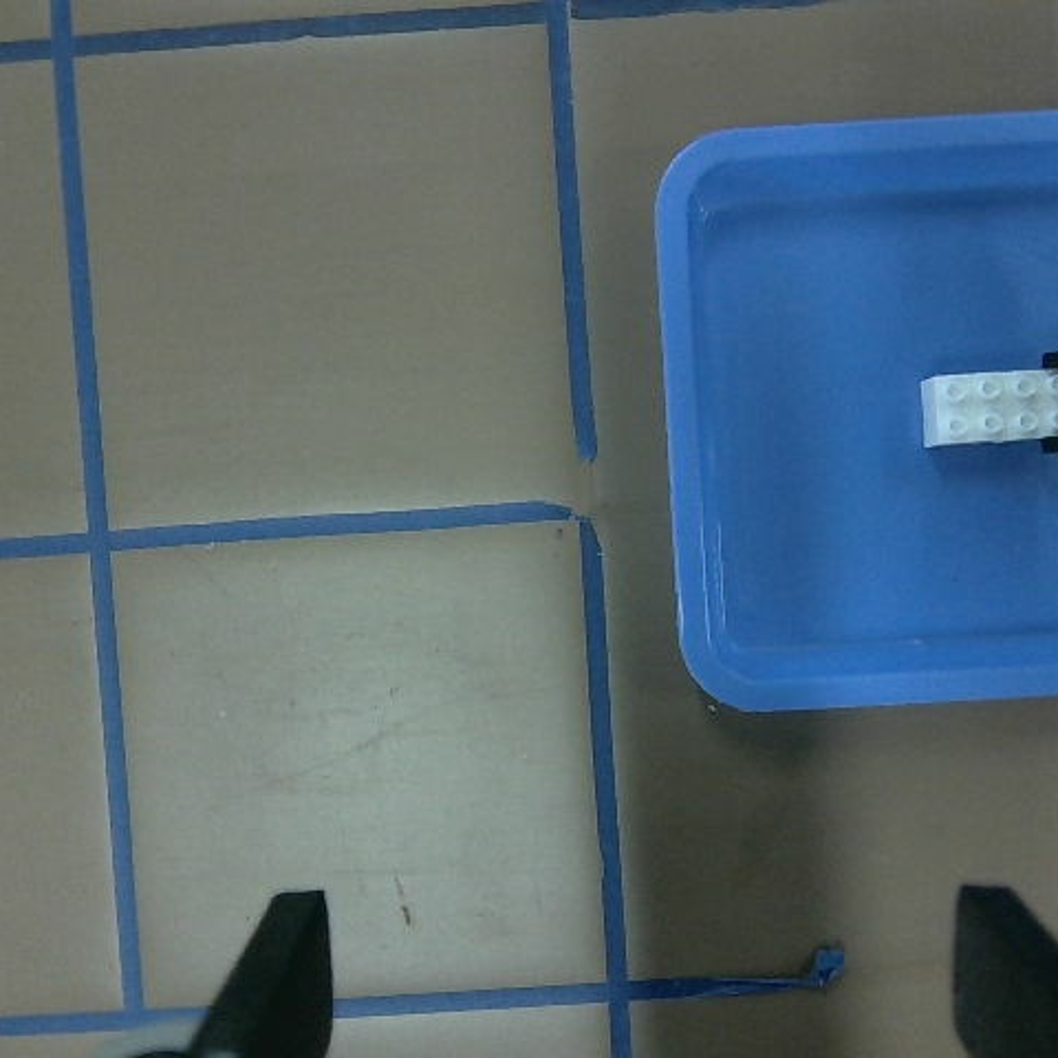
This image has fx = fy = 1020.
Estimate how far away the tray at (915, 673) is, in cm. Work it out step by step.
Physical span ≈ 26.7 cm
Opposite edges: (946, 116), (979, 700)
Span in the image = √((979 − 946)² + (700 − 116)²) = 585 px
Distance = focal length × physical span / span in the image = 1020 × 26.7 / 585 = 46.6 cm
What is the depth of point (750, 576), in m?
0.497
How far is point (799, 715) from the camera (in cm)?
50.2
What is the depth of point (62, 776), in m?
0.510
